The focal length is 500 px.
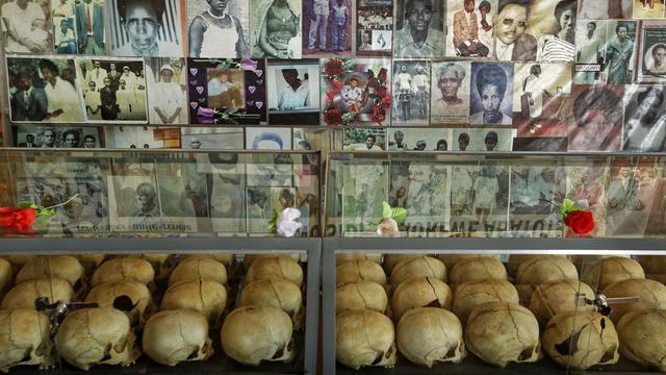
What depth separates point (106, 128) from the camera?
2.88 meters

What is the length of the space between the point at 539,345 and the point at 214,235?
2.82 feet

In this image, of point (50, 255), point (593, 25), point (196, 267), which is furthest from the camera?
point (593, 25)

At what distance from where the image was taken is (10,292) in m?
1.25

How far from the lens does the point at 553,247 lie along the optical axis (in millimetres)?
1126

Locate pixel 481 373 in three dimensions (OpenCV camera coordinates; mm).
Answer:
(353, 442, 1195)

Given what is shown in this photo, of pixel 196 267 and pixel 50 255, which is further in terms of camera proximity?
pixel 196 267

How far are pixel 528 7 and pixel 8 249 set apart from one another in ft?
8.95

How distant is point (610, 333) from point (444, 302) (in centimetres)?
39

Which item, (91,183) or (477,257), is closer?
(477,257)

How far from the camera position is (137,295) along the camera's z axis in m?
1.28

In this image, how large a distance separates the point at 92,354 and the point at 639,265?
1425 mm

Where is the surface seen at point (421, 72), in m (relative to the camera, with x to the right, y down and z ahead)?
(0.51, -0.66, 2.87)

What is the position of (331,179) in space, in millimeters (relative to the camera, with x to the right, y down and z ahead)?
(-5, -27, 1740)

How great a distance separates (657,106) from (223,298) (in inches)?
112

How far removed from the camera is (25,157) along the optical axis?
1.82 meters

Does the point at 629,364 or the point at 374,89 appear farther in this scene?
the point at 374,89

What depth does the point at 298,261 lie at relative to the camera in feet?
4.15

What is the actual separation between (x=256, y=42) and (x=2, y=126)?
1.49 metres

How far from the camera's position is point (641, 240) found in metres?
1.18

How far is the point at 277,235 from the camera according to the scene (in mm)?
1286

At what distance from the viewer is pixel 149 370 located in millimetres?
1166

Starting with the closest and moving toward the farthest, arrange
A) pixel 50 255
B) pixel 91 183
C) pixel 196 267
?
pixel 50 255 < pixel 196 267 < pixel 91 183
